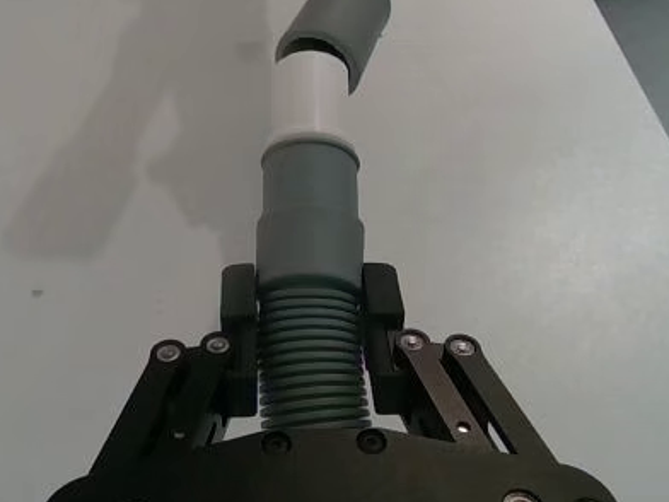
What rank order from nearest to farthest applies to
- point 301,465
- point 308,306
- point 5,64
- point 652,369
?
point 301,465 < point 308,306 < point 652,369 < point 5,64

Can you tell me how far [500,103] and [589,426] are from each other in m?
0.18

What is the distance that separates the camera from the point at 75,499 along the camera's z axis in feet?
0.34

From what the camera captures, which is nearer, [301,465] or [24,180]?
[301,465]

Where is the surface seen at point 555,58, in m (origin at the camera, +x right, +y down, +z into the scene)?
(0.129, -0.113, 0.397)

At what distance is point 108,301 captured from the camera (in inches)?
12.94

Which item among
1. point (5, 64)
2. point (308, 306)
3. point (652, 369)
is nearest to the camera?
point (308, 306)

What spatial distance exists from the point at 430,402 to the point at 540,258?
0.21 meters

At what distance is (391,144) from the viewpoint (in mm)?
370

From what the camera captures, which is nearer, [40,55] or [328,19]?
[328,19]

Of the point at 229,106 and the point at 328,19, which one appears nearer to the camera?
the point at 328,19

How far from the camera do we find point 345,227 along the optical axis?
16.7 centimetres

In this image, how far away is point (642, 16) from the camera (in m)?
1.59

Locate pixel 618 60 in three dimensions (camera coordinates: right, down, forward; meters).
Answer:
(0.164, -0.111, 0.394)

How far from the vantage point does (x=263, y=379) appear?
154mm

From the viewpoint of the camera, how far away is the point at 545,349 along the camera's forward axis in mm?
306

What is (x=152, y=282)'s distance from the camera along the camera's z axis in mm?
333

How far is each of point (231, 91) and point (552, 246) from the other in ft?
0.65

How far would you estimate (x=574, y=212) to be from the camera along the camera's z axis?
0.34 metres

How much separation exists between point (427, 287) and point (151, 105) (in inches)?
7.64

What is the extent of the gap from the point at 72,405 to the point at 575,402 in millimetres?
220

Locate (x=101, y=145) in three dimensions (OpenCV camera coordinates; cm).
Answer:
(-13.4, -6.0, 37.4)

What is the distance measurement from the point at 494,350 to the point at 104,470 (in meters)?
0.22
